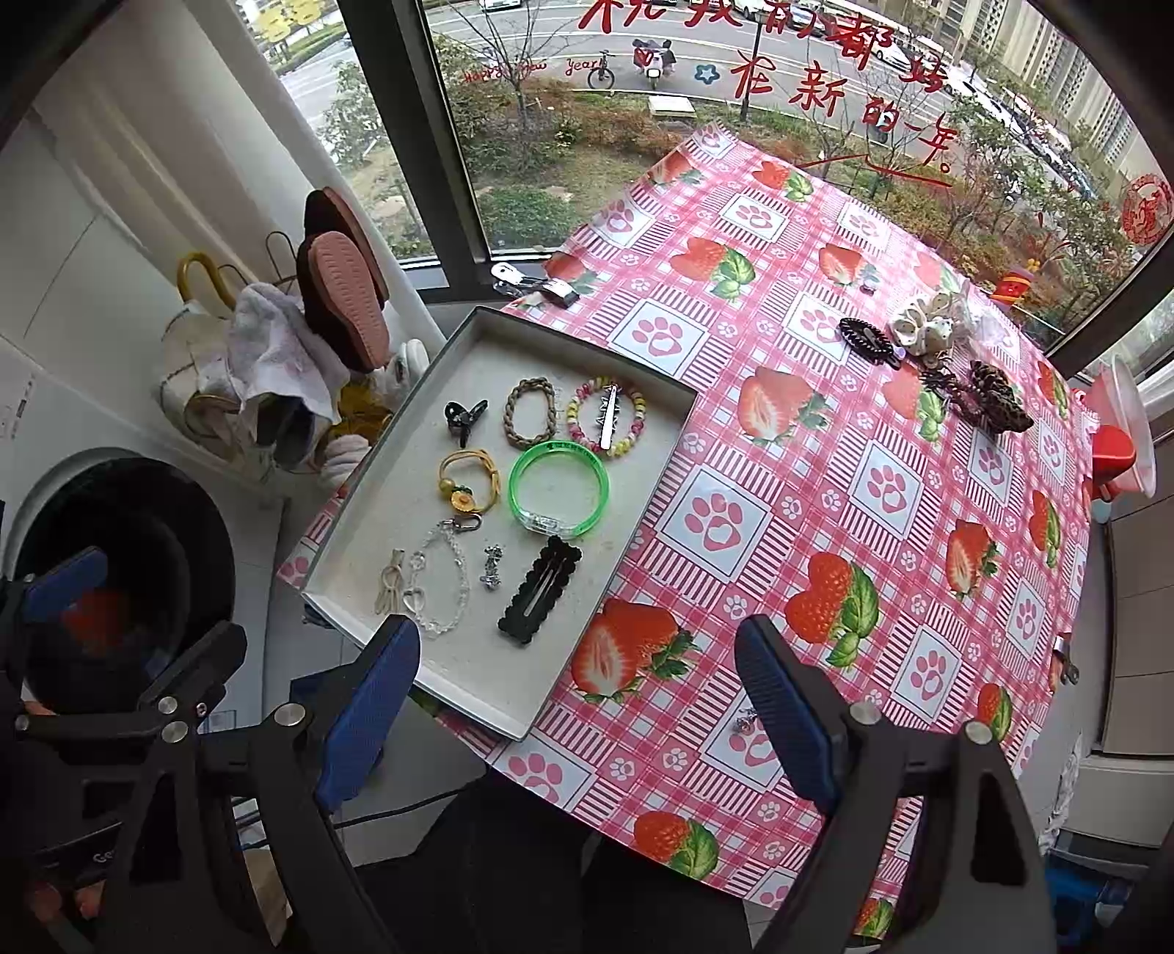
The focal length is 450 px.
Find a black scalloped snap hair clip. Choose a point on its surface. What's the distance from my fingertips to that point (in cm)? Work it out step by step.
Where the fingertips would meet: pixel (578, 624), depth ≈ 12.9 cm
Black scalloped snap hair clip: pixel (541, 589), depth ≈ 33.2 cm
Ahead = object depth - fingertip depth = 33.2 - 12.9 = 20.3 cm
Right of the fingertips ≈ -2.6 cm
Down from the fingertips ≈ 3.0 cm
Straight-line distance = √(ahead² + right² + down²) = √(20.3² + (-2.6)² + 3.0²) = 20.7 cm
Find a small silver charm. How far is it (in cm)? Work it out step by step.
Pixel: (490, 567)
Edges: (489, 590), (492, 545)
Size in the image = √((492 - 489)² + (590 - 545)²) = 45 px
True size ≈ 3.4 cm
Distance = focal length × true size / size in the image = 450 × 3.4 / 45 = 34.0 cm
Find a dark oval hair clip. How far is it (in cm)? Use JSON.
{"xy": [870, 340], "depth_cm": 37.6}
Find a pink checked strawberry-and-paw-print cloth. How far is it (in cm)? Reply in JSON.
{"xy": [844, 456], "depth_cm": 35.4}
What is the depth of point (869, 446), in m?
0.35
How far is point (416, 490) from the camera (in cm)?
36.2
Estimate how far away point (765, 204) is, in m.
0.45
